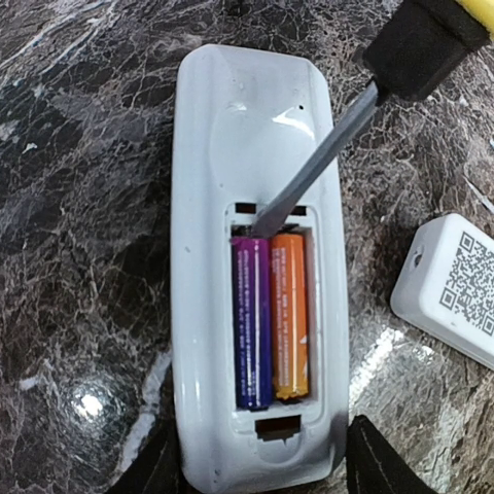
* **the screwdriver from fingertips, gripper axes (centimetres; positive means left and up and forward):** -2.3, 9.9, -1.2
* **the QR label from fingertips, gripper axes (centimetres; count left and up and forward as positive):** -6.6, 3.8, 2.0
